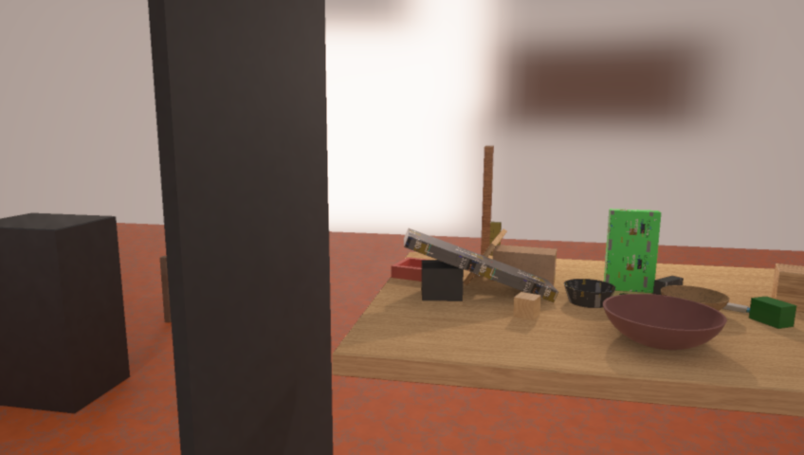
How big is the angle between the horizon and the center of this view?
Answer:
10 deg
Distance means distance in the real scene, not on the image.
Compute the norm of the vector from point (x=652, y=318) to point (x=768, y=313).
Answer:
6 in
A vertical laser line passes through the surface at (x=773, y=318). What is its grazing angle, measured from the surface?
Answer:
0 deg
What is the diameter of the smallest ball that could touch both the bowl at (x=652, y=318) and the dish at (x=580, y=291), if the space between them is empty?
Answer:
2 in
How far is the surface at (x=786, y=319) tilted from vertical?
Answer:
0 deg
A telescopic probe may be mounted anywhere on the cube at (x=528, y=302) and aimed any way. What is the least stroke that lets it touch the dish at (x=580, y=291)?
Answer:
3 in
